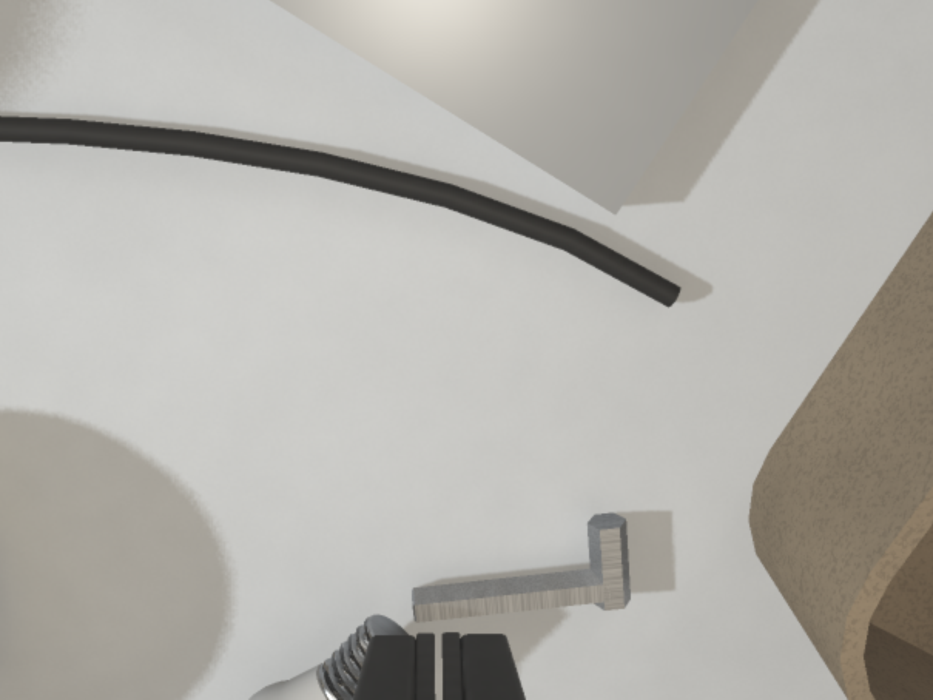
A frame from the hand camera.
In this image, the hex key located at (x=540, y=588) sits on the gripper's right.
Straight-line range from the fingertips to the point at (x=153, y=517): 5 in.
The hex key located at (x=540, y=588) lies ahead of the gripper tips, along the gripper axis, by 4 in.
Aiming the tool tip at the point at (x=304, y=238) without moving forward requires 1 in left and 1 in up.
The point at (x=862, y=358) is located 6 in from the end effector's fingertips.
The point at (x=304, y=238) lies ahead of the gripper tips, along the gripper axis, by 5 in.
